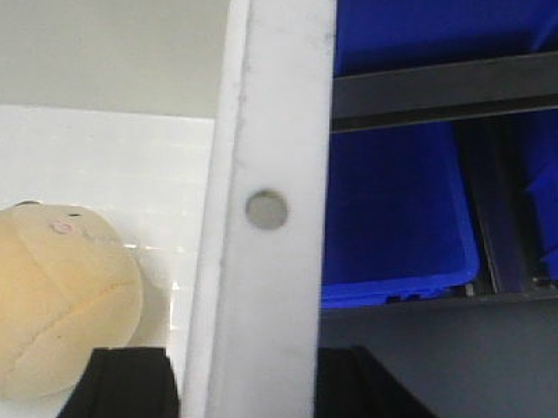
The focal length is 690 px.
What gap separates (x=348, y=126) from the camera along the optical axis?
1.789ft

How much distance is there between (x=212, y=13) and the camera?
284 millimetres

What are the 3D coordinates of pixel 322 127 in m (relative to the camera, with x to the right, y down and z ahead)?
(0.006, -0.011, 0.095)

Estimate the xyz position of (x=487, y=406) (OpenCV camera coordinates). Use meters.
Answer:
(0.327, 0.312, 1.129)

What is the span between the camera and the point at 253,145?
9.2 cm

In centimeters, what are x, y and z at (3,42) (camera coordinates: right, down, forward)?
(-12.2, -7.4, 30.1)

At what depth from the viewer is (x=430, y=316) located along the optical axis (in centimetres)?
120.4

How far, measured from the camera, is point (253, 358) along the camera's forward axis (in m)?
0.081

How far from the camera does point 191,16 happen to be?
28.2cm

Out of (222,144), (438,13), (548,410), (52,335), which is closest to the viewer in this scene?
(222,144)

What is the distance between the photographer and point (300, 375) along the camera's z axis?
0.266 feet

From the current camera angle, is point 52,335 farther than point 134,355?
Yes

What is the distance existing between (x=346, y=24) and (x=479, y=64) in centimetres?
12.9

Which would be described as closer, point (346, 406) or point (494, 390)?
point (346, 406)

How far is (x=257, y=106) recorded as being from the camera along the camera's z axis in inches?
3.71

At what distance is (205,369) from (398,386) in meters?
0.030

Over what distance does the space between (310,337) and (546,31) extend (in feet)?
1.557

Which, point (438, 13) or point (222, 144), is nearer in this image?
point (222, 144)

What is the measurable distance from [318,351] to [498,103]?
47.4 cm

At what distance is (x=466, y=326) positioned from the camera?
3.931 ft

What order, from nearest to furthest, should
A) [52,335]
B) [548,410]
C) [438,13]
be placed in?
[52,335] → [438,13] → [548,410]

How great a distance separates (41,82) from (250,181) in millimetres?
270

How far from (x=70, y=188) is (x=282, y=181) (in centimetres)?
26.5
